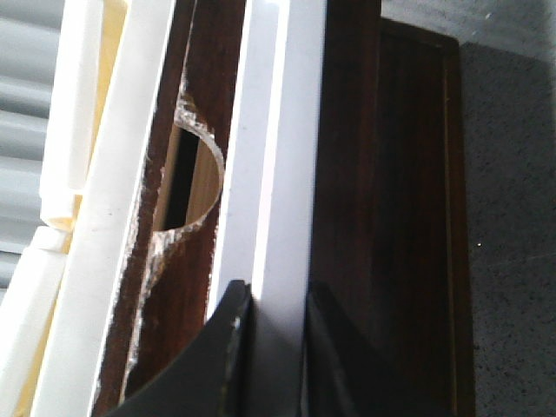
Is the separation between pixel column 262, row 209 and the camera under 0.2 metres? yes
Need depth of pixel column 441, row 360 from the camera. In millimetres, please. about 258 millimetres
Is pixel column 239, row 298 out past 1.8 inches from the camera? yes
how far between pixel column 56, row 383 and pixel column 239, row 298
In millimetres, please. about 170 millimetres
